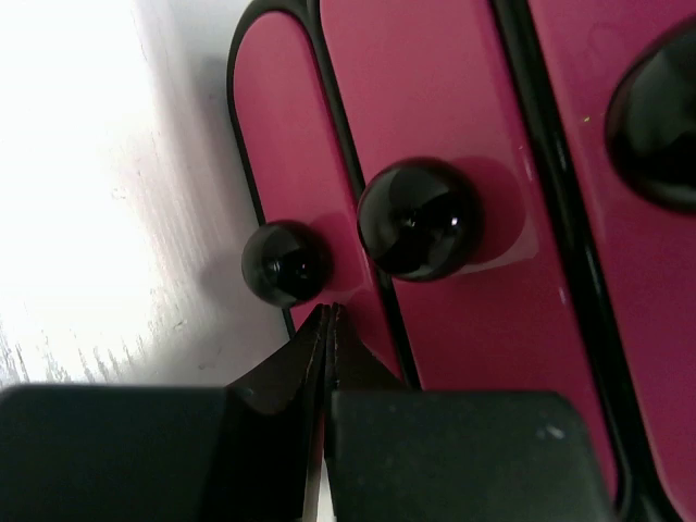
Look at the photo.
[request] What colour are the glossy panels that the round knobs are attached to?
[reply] Deep pink or magenta
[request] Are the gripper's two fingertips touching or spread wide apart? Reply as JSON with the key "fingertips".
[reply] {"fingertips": "touching"}
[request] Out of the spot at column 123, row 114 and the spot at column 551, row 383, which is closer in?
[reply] spot at column 551, row 383
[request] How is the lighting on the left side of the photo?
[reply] Very bright and overexposed
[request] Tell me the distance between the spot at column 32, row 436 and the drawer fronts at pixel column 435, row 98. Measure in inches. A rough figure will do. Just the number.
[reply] 4
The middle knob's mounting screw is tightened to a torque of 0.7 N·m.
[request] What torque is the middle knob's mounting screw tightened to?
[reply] 0.7 N·m
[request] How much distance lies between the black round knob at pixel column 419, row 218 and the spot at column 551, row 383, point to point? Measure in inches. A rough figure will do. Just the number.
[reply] 2
